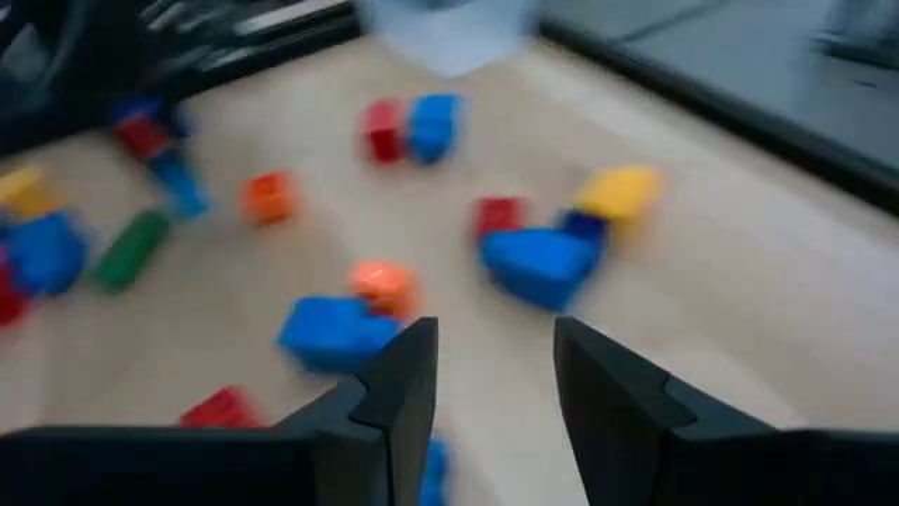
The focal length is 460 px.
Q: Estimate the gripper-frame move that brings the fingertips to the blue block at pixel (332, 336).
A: 7.3 cm to the left; 6.7 cm down; 11.1 cm forward
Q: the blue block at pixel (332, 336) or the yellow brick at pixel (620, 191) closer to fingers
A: the blue block
